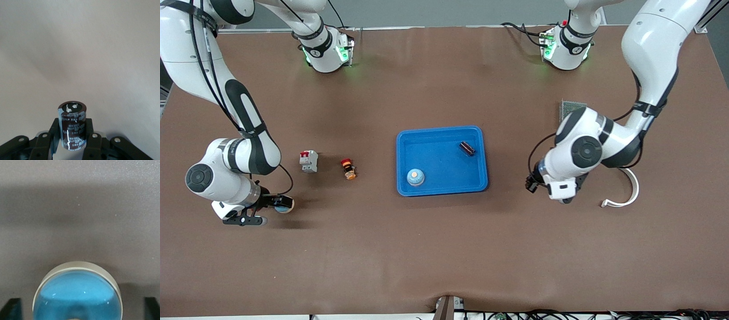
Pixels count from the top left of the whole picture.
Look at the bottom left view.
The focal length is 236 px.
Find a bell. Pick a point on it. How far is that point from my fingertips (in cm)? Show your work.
Where the fingertips would meet: pixel (82, 304), depth ~ 16.4 cm
Bell: pixel (77, 311), depth ~ 14.0 cm
Ahead = object depth - fingertip depth = 14.0 - 16.4 = -2.4 cm
Right of the fingertips ~ -0.1 cm
Down from the fingertips ~ -0.5 cm
Straight-line distance = sqrt(ahead**2 + right**2 + down**2) = sqrt((-2.4)**2 + (-0.1)**2 + (-0.5)**2) = 2.5 cm
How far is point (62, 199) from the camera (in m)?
0.165
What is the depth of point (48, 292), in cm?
15.1
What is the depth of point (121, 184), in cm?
16.4
